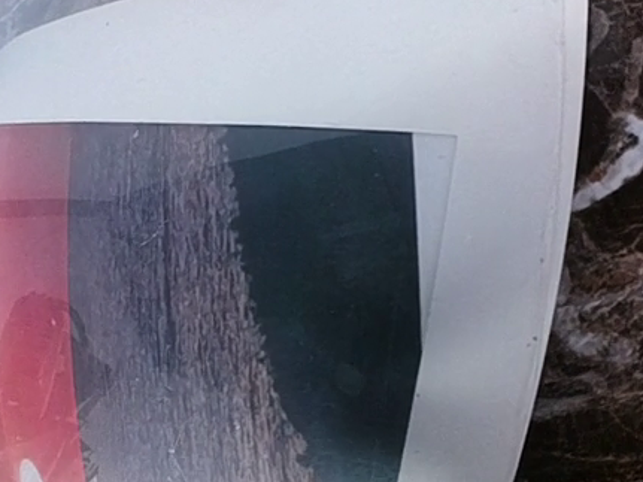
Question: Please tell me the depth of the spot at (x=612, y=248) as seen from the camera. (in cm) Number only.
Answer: 9.1

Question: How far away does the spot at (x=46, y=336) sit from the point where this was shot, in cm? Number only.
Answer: 18.2

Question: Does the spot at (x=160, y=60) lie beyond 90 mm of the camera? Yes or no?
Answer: yes

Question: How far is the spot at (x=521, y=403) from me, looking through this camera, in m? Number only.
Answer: 0.095

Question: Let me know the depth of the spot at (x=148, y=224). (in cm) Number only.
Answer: 15.2

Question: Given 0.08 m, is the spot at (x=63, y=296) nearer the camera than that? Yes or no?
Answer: no

